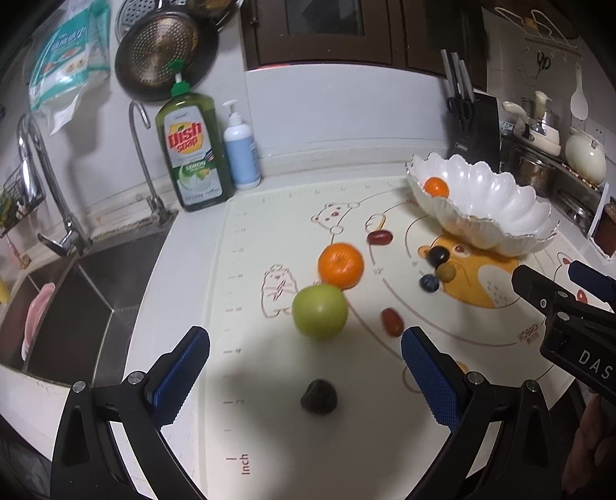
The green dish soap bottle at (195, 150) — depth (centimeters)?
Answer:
34.8 cm
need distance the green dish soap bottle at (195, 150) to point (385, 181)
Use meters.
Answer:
0.373 m
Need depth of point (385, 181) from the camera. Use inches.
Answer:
17.8 in
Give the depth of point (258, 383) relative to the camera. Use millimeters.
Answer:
178 mm
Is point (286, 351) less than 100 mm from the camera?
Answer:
no
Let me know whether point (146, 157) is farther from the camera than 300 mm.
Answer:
yes
